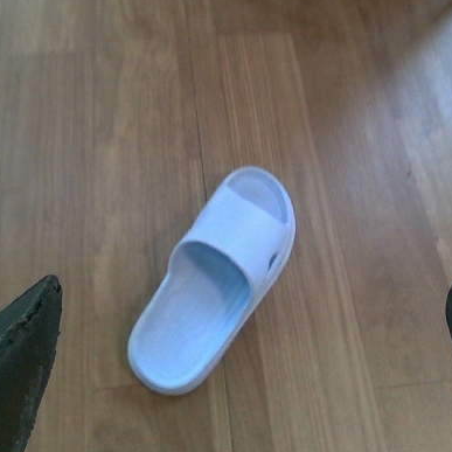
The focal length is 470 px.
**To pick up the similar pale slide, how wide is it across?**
101 millimetres

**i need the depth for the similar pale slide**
493 millimetres

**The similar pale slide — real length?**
252 millimetres

